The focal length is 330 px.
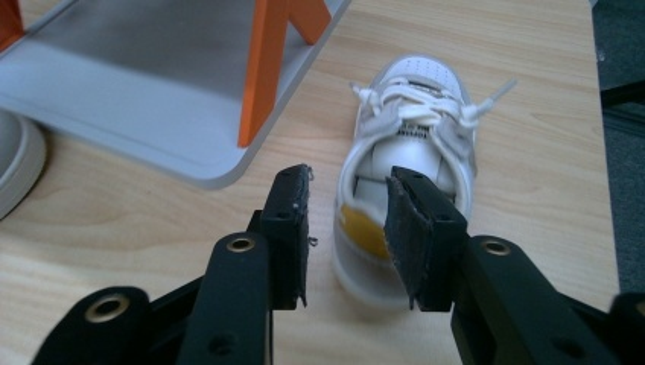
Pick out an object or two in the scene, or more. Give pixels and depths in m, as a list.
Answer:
- orange post (262, 69): 0.191 m

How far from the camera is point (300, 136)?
0.745 feet

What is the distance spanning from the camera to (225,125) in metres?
0.220

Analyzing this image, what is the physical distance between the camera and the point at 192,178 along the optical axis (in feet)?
0.665

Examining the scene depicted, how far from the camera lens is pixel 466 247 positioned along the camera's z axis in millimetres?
73

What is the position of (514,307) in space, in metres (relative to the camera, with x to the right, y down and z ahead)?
(0.032, 0.021, 0.055)

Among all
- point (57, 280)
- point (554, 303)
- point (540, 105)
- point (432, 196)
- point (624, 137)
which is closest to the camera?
point (554, 303)

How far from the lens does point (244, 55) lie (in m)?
0.256

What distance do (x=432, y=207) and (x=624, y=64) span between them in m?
1.547

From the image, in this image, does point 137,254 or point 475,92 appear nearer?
point 137,254

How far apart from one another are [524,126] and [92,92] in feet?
1.019

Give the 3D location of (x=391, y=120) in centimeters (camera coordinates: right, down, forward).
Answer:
(3.2, -2.8, 15.0)

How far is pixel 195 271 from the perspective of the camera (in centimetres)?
18.2

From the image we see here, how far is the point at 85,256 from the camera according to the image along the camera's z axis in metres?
0.188

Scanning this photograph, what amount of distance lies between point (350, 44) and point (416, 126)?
5.82 inches

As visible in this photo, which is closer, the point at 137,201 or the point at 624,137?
the point at 137,201

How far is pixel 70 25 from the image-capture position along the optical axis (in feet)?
0.927

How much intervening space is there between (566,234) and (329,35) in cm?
22.4
